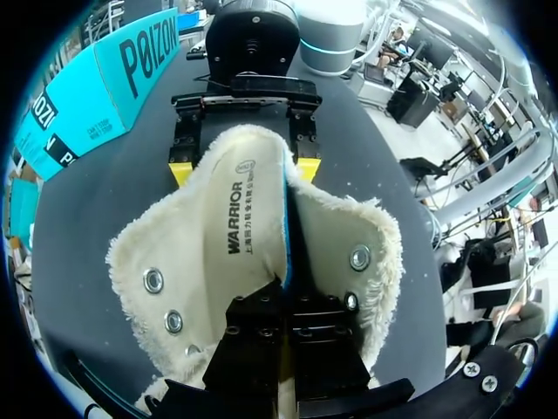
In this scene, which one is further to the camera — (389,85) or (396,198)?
(389,85)

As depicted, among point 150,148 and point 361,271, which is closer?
point 361,271

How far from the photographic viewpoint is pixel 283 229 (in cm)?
11.1

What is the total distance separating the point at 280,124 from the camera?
0.207 meters

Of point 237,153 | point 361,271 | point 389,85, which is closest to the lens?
point 361,271

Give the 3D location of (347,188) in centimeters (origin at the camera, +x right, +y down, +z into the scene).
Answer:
(6.7, -2.9, 18.7)

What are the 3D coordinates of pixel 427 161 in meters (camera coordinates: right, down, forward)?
(0.703, -0.261, 0.674)

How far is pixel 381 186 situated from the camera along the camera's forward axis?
19.8cm

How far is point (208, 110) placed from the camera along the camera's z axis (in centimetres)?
14.7

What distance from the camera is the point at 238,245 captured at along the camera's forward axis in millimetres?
110

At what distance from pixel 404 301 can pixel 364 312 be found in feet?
0.465

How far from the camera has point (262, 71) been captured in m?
0.123

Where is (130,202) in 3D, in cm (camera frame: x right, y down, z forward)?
(-16.0, -1.3, 14.2)

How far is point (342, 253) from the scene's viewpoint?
0.263 feet

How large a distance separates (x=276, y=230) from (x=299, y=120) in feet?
0.314

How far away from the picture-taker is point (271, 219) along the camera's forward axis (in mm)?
113

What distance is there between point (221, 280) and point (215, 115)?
0.650 ft

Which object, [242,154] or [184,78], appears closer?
[242,154]

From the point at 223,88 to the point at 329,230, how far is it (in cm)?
14.3

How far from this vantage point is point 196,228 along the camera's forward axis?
0.310ft

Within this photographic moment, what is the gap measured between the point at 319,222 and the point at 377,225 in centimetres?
3.5

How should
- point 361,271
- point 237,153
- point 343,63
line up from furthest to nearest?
1. point 343,63
2. point 237,153
3. point 361,271

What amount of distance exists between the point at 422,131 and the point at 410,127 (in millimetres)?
289
